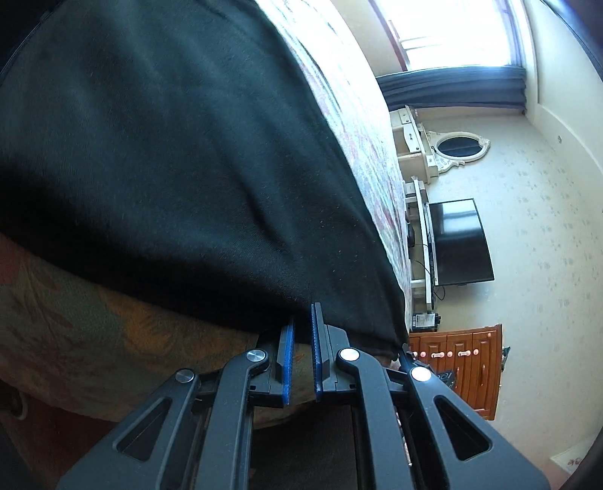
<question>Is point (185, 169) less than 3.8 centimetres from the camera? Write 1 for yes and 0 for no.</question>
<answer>0</answer>
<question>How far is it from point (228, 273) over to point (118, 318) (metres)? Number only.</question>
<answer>0.049</answer>
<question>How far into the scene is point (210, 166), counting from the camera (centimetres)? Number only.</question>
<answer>9.0</answer>
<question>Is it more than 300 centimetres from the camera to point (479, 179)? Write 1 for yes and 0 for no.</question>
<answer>0</answer>
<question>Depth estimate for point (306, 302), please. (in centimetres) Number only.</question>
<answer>12.4</answer>
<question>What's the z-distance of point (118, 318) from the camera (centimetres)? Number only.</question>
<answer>6.2</answer>
